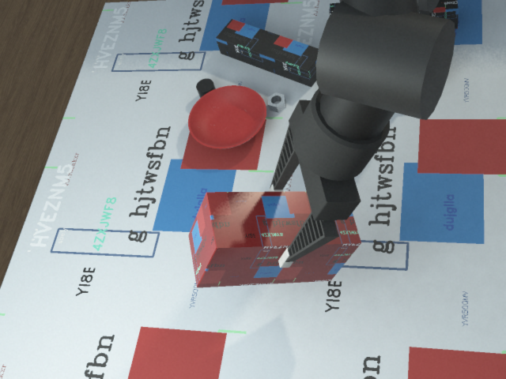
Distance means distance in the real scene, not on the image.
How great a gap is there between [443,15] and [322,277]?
1.632 feet

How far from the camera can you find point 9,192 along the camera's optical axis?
2109 millimetres

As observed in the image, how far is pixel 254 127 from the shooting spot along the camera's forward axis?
3.648 feet

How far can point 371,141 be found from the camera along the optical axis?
638 millimetres

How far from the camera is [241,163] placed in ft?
3.579

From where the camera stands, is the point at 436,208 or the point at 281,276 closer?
the point at 281,276

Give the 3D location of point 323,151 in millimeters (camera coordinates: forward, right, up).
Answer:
(646, 62, 33)

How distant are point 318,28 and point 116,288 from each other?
0.533m

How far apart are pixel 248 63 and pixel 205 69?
72 millimetres

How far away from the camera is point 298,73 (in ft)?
3.719

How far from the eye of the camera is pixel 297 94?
114.3 cm

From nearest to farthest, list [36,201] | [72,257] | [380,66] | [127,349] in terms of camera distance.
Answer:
[380,66] < [127,349] < [72,257] < [36,201]

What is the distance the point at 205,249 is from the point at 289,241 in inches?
3.60

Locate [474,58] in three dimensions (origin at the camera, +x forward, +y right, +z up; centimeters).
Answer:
(111.3, 33.3, 19.7)

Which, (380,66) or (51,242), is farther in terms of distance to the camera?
(51,242)

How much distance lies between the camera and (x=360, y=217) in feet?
3.284

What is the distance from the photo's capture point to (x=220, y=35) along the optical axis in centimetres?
119.4
